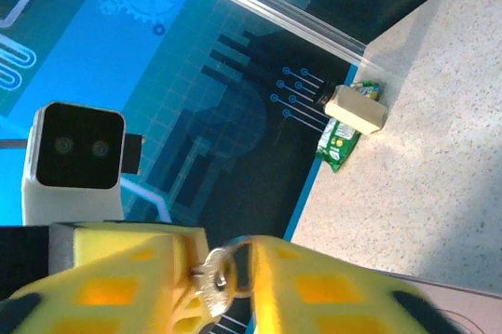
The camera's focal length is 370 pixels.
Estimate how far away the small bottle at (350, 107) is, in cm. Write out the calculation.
Physical span: about 11.1 cm
Edge pixels: (319, 90), (383, 125)
Span in pixels = sqrt((383 - 319)^2 + (125 - 90)^2) = 73 px
Depth = focal length * physical span / span in pixels = 370 * 11.1 / 73 = 56.3 cm
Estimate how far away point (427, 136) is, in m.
0.445
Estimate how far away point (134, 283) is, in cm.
6.8
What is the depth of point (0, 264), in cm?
14.3
